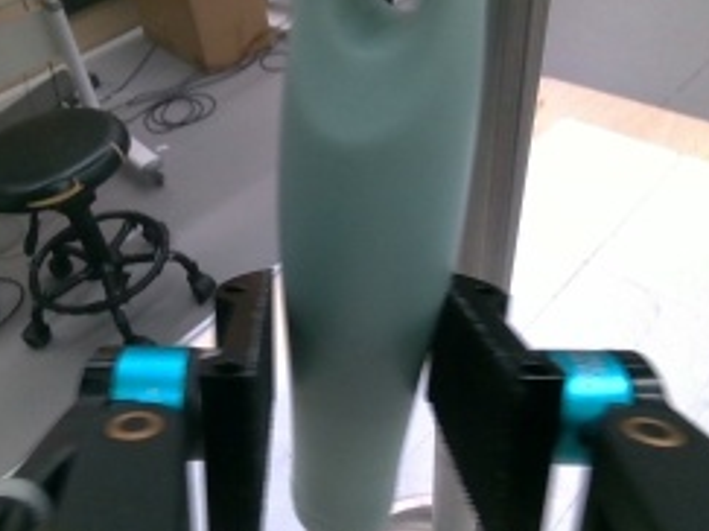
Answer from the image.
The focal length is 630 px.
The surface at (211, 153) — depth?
The surface at (211, 153) sits about 1.84 m away.
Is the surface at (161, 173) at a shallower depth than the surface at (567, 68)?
Yes
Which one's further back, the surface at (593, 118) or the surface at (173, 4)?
The farther one is the surface at (173, 4).
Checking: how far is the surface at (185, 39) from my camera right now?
Around 2.18 m.
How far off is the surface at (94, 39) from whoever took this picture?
Maybe 2.39 m.
